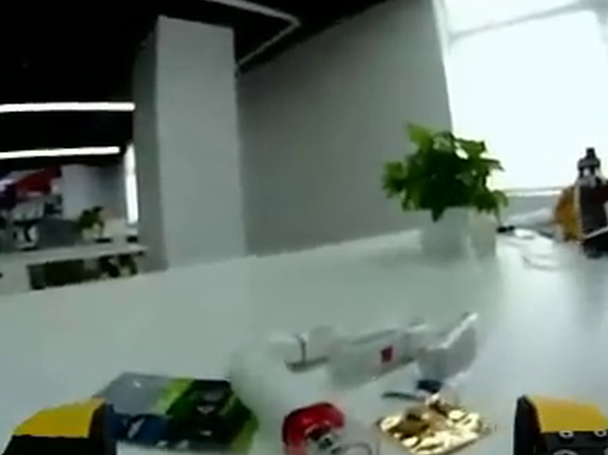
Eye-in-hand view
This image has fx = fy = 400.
Query: Is it the red-capped bottle @ (315,433) or the potted plant @ (445,184) that's closer to the camera?
Result: the red-capped bottle
Query: Depth to the gold sachet @ (432,428), please. In m, please.
Result: ~0.24 m
Query: From this vantage point, how far off is the point at (517,225)? In m, please.
Result: ~1.48 m
Query: how much deeper in the frame is the point at (436,6) than the point at (320,377)
In m, please.
Result: ~2.18 m
Query: Which is farther out, the point at (575,420) or the point at (276,88)?
Result: the point at (276,88)
Query: If you stretched a string from the point at (320,377) straight to the potted plant @ (445,184), how long would it be? In m, please.
Result: ~0.82 m
Query: From the camera's viewpoint, is the point at (142,177) closer in than the point at (259,221)? (Y/N)
Result: Y
